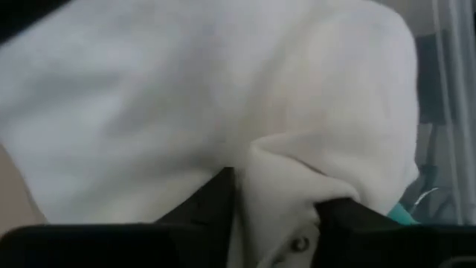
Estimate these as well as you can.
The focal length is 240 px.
Relative to the end effector, the white cloth located at (x=223, y=97) falls on the left.
The along-axis distance from the fingertips to the white cloth located at (x=223, y=97) works out to 15 millimetres.
